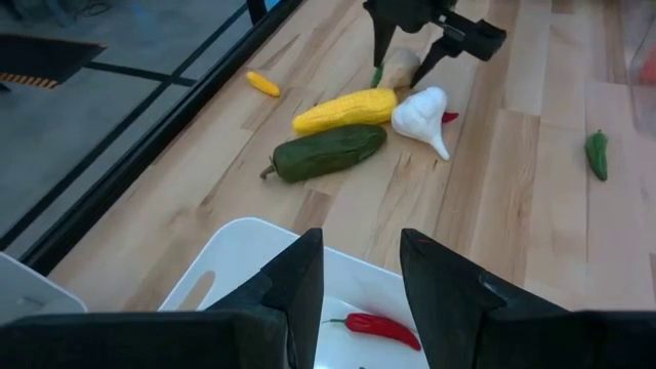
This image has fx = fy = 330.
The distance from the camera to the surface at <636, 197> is 29.8 cm.
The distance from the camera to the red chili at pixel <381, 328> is 24.6 cm.
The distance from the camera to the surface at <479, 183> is 32.5 cm.
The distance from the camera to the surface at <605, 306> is 24.6 cm.
